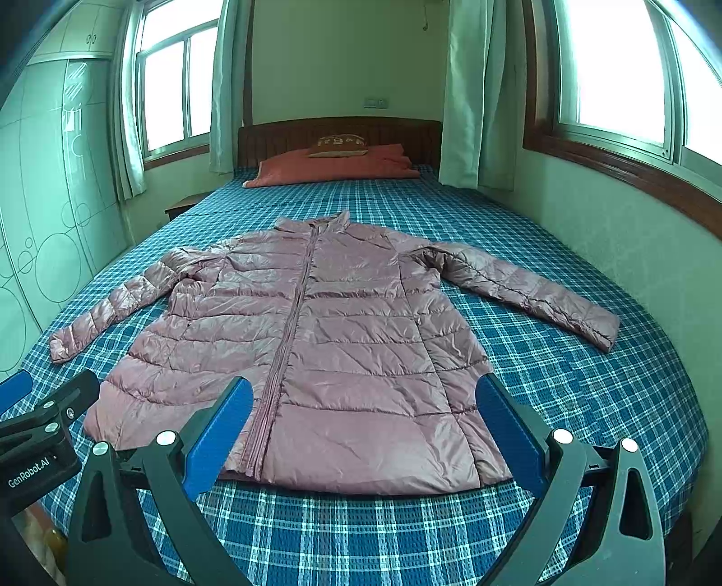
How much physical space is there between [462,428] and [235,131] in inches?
103.59

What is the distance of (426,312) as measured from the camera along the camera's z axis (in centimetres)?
47.4

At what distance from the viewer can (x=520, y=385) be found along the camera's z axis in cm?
34.5

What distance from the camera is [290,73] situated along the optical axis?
174.5 centimetres

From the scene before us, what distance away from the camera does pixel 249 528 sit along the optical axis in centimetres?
18.4

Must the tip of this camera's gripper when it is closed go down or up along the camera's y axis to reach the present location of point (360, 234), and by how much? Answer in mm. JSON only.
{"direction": "up", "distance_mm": 235}

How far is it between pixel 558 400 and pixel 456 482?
0.217m

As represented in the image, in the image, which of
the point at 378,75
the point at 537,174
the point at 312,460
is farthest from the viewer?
the point at 378,75

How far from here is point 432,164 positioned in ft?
6.569

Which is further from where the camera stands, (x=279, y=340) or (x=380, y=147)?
(x=380, y=147)

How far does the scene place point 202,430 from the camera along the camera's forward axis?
2.82 inches

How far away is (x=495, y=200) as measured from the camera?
126.2 cm

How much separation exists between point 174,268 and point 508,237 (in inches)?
39.00

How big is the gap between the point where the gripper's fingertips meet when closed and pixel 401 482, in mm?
158

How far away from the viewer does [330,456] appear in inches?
9.50

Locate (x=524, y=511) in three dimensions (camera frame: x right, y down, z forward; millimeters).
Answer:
(167, 214, 192)

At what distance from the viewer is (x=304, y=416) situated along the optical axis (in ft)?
0.930

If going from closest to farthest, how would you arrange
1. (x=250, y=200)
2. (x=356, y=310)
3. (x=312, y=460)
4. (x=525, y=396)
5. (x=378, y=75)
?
(x=312, y=460) < (x=525, y=396) < (x=356, y=310) < (x=250, y=200) < (x=378, y=75)

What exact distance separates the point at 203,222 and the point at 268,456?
108.9 centimetres

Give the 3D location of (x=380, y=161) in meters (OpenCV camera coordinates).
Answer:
(0.112, -0.954, 1.668)

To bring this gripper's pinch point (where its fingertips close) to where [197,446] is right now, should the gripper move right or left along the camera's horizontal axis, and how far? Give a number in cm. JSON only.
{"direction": "left", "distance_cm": 5.1}

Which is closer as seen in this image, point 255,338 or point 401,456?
point 401,456

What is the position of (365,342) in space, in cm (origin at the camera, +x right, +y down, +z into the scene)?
(0.3, 5.4, 41.2)

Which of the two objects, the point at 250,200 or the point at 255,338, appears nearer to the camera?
the point at 255,338

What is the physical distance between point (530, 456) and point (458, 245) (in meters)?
0.607

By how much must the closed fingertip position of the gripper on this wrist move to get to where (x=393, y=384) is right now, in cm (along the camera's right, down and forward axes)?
(3.7, 6.5, 21.7)

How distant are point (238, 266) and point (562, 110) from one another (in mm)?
1376
